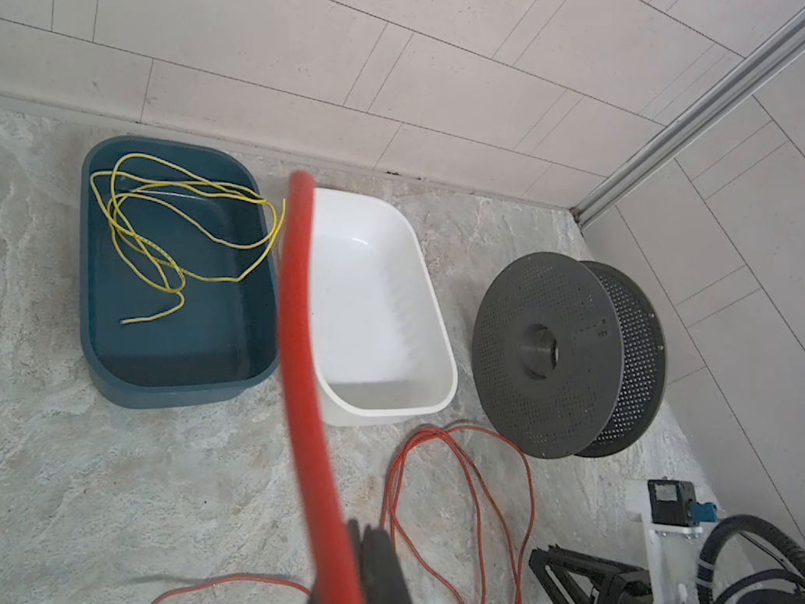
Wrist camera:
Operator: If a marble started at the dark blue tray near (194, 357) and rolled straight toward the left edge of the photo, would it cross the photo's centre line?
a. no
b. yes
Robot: a.
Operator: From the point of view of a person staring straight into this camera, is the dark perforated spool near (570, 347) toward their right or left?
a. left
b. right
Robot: a.
